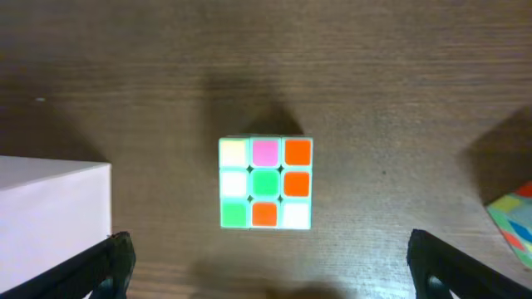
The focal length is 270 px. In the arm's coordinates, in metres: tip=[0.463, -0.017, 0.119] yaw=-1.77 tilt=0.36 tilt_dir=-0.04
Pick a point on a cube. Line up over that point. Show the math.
Cube: at (264, 161)
Where the gripper would land: (271, 198)
Error right in the picture ≈ -0.004 m
Error up in the picture ≈ 0.023 m
Picture right, in the arm's axes = (cos(yaw), sin(yaw)) = (cos(-1.77), sin(-1.77)) = (-0.198, -0.980)
Picture up, in the arm's axes = (-sin(yaw), cos(yaw)) = (0.980, -0.198)
Move = error right × picture right + error up × picture up = -0.004 × (-0.198, -0.980) + 0.023 × (0.980, -0.198) = (0.023, -0.001) m
New position = tip + move = (0.463, -0.017) + (0.023, -0.001) = (0.486, -0.018) m
Length of the move = √(0.023² + (-0.001)²) = 0.023 m
Lined up before moving (within 0.02 m)? 0.023 ≥ 0.02, so no
